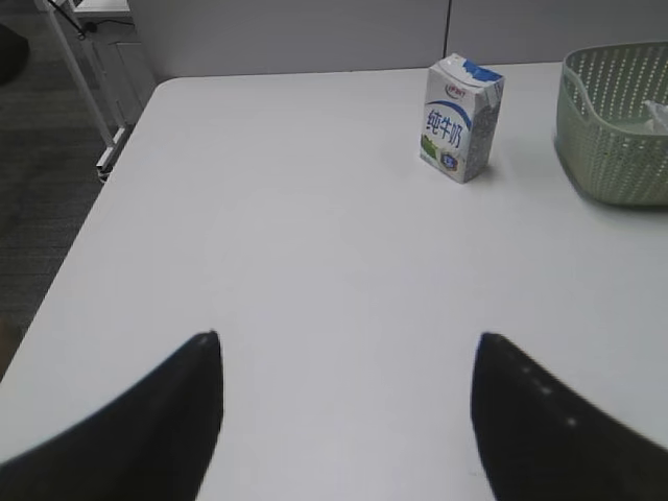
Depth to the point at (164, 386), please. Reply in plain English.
The range from the camera to the point at (164, 386) is 9.2 centimetres.
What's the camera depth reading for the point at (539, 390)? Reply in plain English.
Looking through the camera, the point at (539, 390) is about 9.0 centimetres away.
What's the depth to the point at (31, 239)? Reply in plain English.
In camera coordinates, the point at (31, 239) has a depth of 145.9 centimetres.
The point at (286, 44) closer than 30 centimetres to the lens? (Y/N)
N
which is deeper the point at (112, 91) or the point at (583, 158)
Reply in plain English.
Comparing the point at (583, 158) and the point at (112, 91), the more distant object is the point at (112, 91).
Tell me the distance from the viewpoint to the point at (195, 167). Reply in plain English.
From where the picture was taken, the point at (195, 167) is about 55.2 centimetres away.
